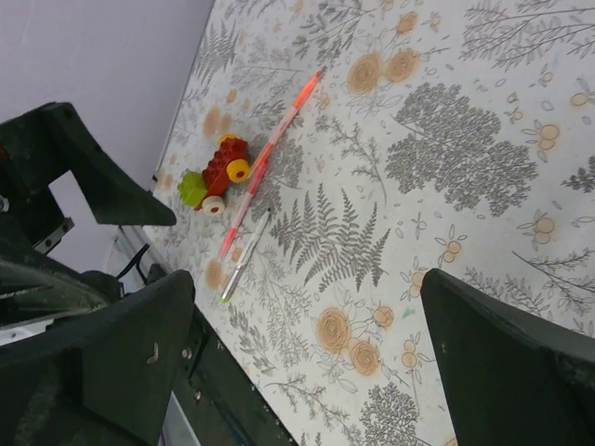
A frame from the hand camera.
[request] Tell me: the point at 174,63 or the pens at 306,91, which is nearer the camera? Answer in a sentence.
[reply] Checking the point at 174,63 against the pens at 306,91, the one with less depth is the pens at 306,91.
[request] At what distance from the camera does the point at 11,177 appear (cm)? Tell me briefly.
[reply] The point at 11,177 sits 28.1 cm from the camera.
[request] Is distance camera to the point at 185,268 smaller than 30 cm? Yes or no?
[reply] no
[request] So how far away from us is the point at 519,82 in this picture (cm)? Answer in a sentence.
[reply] The camera is separated from the point at 519,82 by 26.8 cm.
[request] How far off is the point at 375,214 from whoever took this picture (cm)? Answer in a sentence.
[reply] The z-distance from the camera to the point at 375,214 is 34.3 cm.
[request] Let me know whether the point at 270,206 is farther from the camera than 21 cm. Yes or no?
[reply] yes
